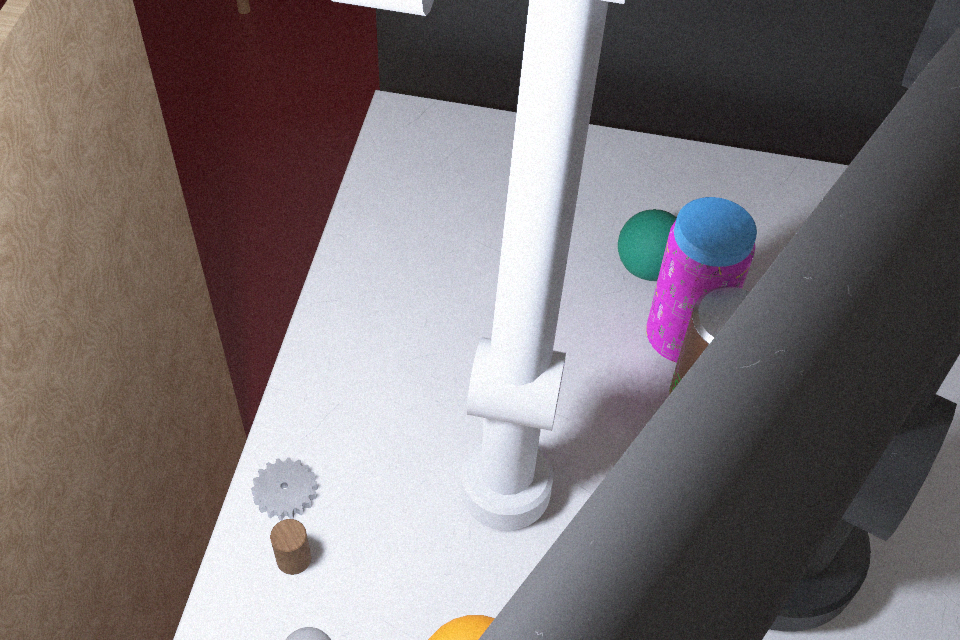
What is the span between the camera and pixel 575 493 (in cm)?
94.7

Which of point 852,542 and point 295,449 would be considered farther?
point 295,449

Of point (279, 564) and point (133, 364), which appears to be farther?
point (133, 364)

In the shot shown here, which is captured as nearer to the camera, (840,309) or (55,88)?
(840,309)

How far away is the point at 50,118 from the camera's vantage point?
107.9cm

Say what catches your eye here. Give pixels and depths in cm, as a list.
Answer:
- jar [698, 266]: 91.9 cm
- gear [288, 497]: 92.6 cm

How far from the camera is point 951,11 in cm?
53.8

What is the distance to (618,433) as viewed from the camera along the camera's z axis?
98.3cm

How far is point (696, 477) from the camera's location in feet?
1.300

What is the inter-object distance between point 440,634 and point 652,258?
40.4 centimetres

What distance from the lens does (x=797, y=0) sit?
43.32 inches

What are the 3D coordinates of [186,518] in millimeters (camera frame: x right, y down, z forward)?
(-433, 293, 1693)

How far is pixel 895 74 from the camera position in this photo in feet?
3.760

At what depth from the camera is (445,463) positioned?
960 millimetres

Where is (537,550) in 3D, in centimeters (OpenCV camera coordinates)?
(4.6, 18.4, 91.6)

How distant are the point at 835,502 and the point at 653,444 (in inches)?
2.69

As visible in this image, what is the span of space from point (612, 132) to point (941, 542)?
0.520 m

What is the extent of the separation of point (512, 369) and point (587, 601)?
16.10 inches
